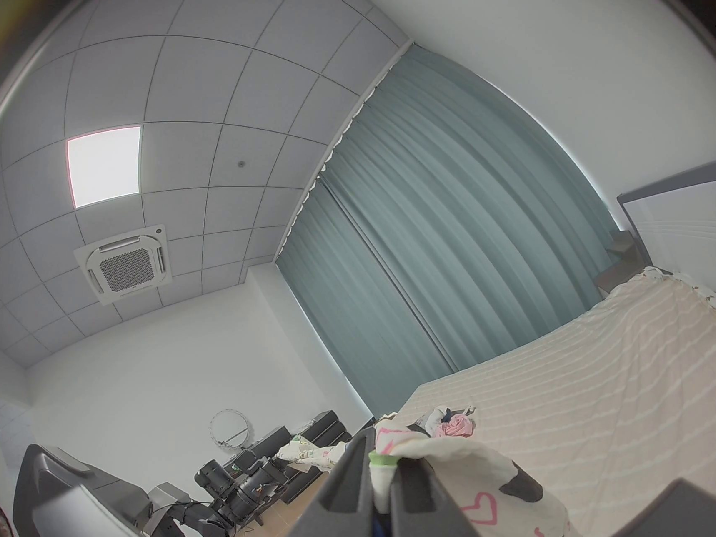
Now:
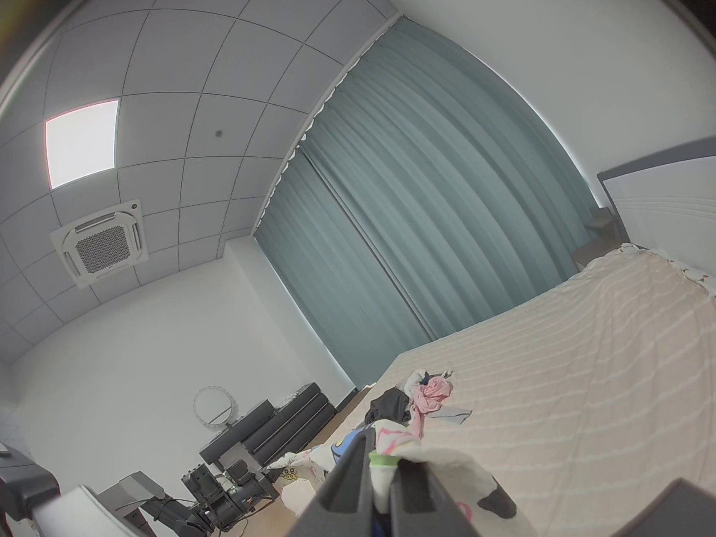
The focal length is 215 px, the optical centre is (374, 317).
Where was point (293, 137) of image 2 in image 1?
[313, 168]
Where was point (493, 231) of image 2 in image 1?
[514, 260]
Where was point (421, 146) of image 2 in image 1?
[439, 177]
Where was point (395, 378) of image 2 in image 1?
[415, 412]
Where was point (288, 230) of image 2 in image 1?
[309, 259]
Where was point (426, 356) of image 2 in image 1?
[447, 389]
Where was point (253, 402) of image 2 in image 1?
[270, 428]
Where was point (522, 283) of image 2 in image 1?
[545, 313]
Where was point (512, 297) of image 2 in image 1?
[535, 327]
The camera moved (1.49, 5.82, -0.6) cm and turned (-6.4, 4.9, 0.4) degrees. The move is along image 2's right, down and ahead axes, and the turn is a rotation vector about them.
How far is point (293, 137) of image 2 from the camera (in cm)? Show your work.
In image 1: (313, 168)
Lens distortion: too large to triangulate
Estimated depth ≈ 181.6 cm
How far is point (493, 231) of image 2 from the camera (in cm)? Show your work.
In image 1: (514, 260)
Lens distortion: too large to triangulate
Estimated depth ≈ 140.0 cm
